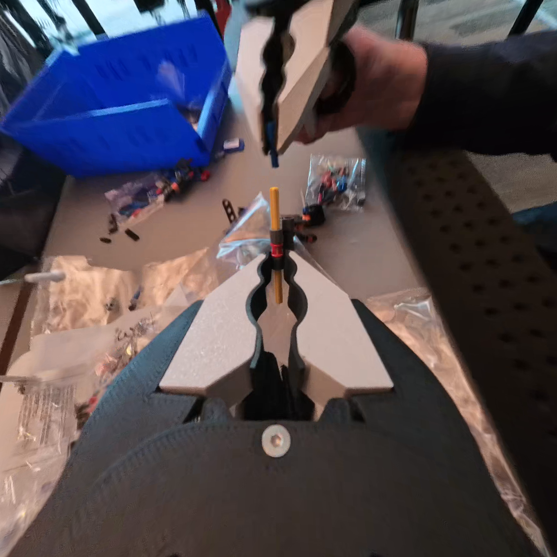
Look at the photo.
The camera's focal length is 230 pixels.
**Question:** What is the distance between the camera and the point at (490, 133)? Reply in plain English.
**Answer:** The point at (490, 133) lies at roughly 245 millimeters from the camera.

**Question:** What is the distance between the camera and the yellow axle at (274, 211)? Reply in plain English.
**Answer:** The yellow axle at (274, 211) lies at roughly 125 millimeters from the camera.

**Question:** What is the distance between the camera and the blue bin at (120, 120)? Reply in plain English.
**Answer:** The blue bin at (120, 120) lies at roughly 299 millimeters from the camera.

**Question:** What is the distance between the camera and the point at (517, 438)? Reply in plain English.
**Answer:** The point at (517, 438) lies at roughly 168 millimeters from the camera.

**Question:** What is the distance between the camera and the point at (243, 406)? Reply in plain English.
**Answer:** The point at (243, 406) lies at roughly 213 millimeters from the camera.

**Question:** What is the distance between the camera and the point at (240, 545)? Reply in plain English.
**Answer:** The point at (240, 545) lies at roughly 37 millimeters from the camera.

